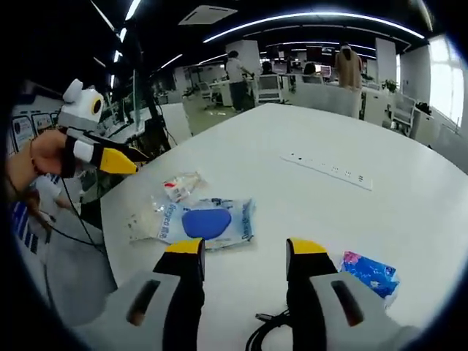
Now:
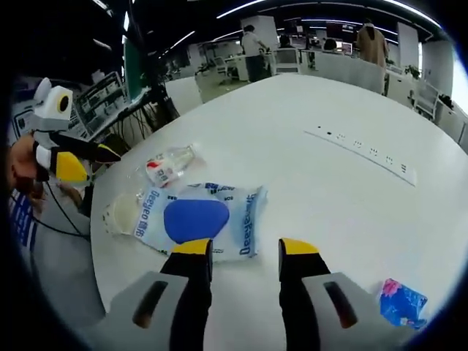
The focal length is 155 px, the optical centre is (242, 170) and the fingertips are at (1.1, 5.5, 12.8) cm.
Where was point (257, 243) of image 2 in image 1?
[252, 230]
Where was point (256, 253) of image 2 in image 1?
[252, 235]
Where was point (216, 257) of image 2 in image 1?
[225, 244]
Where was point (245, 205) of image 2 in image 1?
[241, 211]
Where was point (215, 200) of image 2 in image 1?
[220, 209]
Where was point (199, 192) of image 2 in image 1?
[207, 204]
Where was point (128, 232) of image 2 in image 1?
[153, 236]
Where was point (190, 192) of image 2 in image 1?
[200, 205]
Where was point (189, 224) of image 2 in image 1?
[203, 225]
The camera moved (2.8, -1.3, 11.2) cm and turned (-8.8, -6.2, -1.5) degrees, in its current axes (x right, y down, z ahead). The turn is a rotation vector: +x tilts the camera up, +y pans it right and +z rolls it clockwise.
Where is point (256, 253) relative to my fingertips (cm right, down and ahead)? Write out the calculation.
In image 1: (252, 235)
Lens distortion: too large to triangulate
Depth ~ 14.0 cm
Right of the camera ~ 1.4 cm
Down from the camera ~ 8.4 cm
From the fingertips = (right, down, depth) - fingertips = (1.4, 8.4, 14.0) - (1.1, 5.5, 12.8) = (0.3, 2.9, 1.2) cm
Between the fingers? no
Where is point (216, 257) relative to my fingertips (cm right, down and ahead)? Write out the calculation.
In image 1: (225, 244)
Lens distortion: too large to triangulate
Depth ~ 16.2 cm
Right of the camera ~ -3.1 cm
Down from the camera ~ 10.5 cm
From the fingertips = (right, down, depth) - fingertips = (-3.1, 10.5, 16.2) - (1.1, 5.5, 12.8) = (-4.2, 5.0, 3.4) cm
Between the fingers? no
